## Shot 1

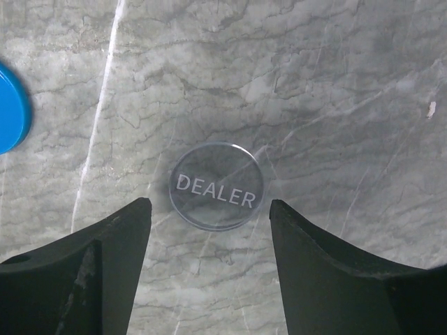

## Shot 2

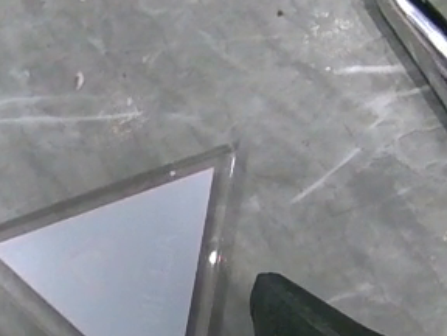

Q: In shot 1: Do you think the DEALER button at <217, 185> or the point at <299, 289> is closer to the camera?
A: point at <299, 289>
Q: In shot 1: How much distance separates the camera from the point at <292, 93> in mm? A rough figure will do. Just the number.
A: 146
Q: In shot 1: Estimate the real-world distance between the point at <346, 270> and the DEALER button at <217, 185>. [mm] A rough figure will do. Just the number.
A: 106
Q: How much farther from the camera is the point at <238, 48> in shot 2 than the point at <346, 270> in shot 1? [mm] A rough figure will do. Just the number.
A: 111
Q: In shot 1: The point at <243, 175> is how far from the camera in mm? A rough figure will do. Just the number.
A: 161
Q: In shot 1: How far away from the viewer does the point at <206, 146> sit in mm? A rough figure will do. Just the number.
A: 154
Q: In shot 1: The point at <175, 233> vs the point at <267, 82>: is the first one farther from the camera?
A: Yes.
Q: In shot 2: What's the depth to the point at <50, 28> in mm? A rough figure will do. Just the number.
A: 168
